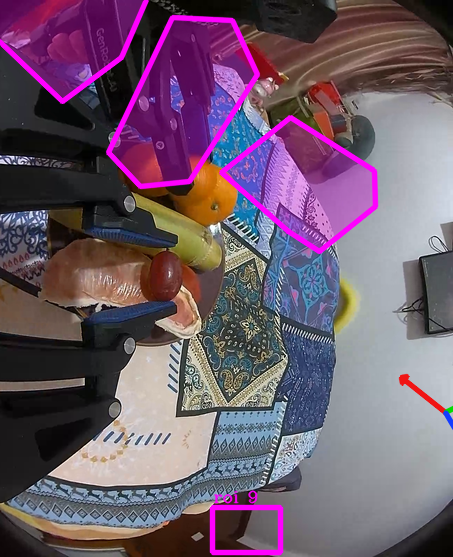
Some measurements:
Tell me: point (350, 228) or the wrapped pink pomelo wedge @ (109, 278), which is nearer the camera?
wrapped pink pomelo wedge @ (109, 278)
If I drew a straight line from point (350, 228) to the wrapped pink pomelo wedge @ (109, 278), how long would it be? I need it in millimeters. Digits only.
1360
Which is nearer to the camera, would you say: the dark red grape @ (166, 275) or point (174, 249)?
dark red grape @ (166, 275)
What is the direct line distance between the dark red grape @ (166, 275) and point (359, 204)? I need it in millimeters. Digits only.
1415
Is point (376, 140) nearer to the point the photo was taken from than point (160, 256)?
No
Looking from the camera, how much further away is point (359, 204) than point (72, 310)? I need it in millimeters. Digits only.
986
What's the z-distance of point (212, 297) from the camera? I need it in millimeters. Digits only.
220
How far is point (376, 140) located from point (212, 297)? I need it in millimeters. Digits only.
1756
